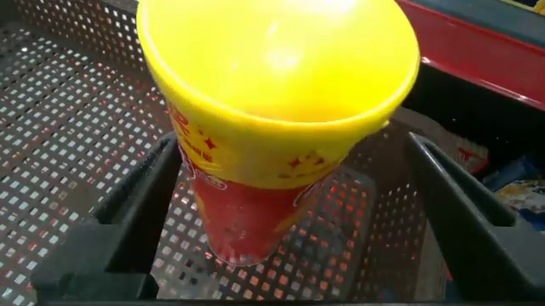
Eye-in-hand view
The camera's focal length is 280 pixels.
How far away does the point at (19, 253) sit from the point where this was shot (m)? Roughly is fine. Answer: about 0.21 meters
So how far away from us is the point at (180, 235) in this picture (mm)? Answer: about 232 millimeters
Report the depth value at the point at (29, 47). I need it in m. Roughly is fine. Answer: about 0.30 meters
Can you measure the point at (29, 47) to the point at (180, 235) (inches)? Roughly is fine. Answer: about 11 inches
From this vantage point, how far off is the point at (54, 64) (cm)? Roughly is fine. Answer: about 30 centimeters
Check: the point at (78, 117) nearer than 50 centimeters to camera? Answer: yes
